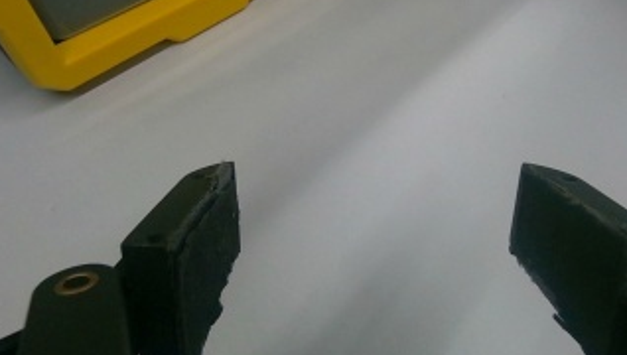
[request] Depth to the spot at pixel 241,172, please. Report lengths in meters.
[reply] 0.212 meters
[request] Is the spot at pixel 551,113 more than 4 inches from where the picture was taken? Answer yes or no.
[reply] yes
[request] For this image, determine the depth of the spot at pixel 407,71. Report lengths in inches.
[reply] 9.8 inches
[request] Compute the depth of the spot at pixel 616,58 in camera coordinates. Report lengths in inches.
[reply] 10.3 inches
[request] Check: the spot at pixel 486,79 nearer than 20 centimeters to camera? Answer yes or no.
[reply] no
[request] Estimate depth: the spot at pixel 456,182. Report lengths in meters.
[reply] 0.210 meters
